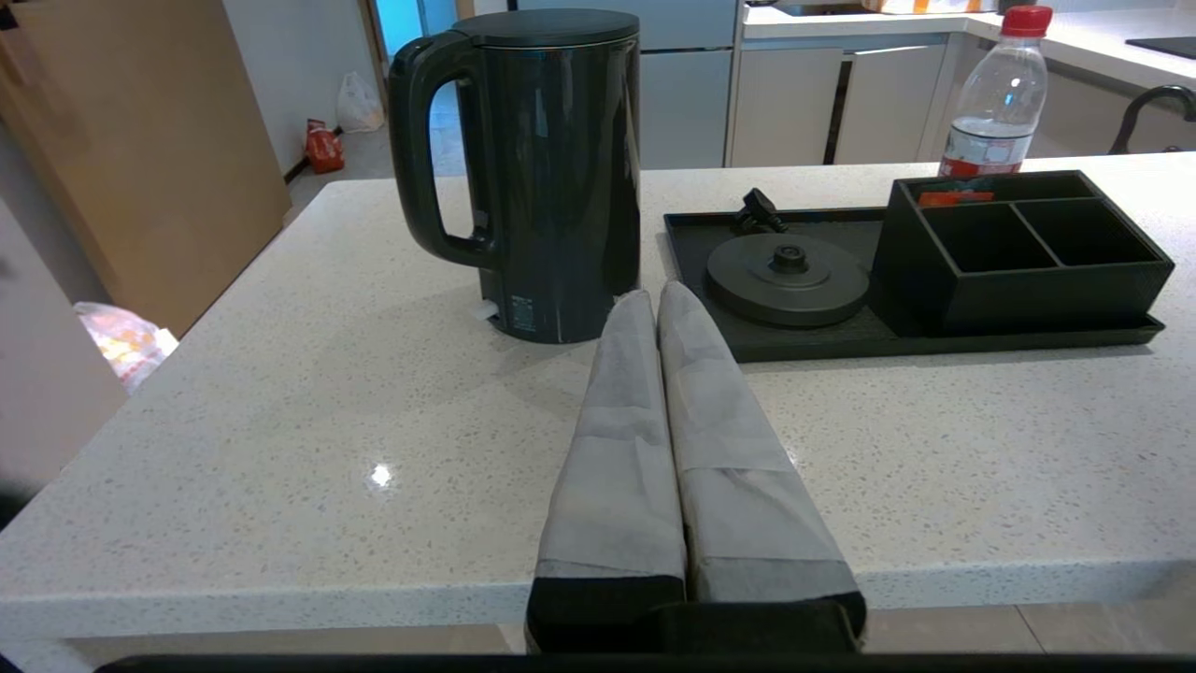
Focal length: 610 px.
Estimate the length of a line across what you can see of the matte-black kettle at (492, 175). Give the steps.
Actual size: about 17.2 cm
Edges: (397, 176), (639, 175)
Size in the image = sqrt((639 - 397)^2 + (176 - 175)^2) = 242 px
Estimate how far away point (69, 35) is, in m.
1.639
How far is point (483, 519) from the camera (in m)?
0.355
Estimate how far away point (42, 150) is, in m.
1.513
